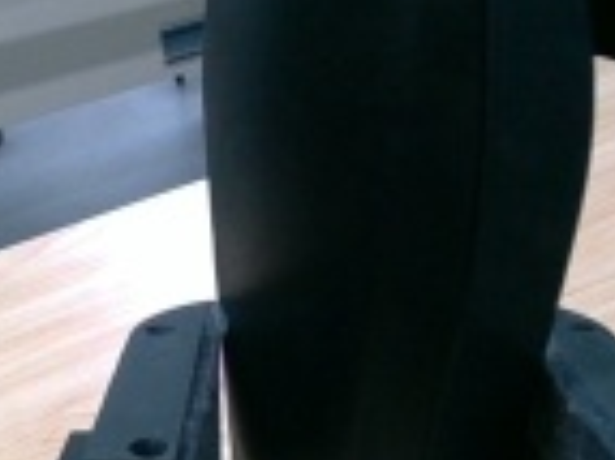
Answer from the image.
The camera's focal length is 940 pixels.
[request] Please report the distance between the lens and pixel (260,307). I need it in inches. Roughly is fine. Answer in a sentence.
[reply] The camera is separated from pixel (260,307) by 4 inches.
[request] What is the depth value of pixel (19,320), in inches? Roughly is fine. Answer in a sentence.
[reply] The depth of pixel (19,320) is 19 inches.
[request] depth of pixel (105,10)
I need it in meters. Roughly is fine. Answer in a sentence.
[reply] Along the camera's viewing axis, pixel (105,10) is 1.57 meters out.
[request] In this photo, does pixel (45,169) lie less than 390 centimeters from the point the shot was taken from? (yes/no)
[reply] Yes
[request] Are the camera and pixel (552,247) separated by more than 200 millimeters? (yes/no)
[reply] No
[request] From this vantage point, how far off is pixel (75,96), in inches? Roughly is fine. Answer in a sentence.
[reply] The distance from the camera to pixel (75,96) is 63 inches.
